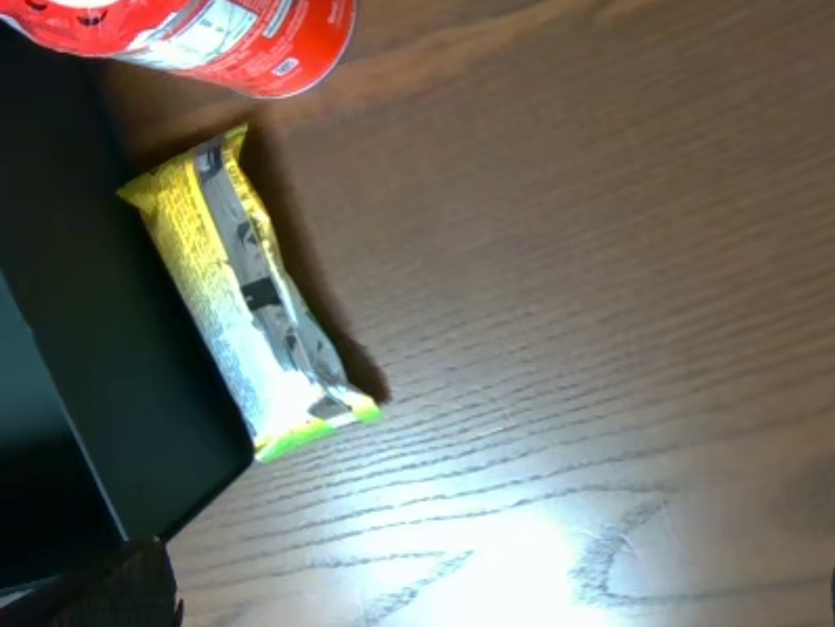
Looking at this wrist camera image, in which direction, left or right, would the container near <231, 24> have to be shifted to sit in line with the gripper? Answer in JSON.
=> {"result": "right"}
which side of the image does the long yellow packet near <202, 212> need to move toward to line up with the gripper? Answer in JSON.
=> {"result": "right"}
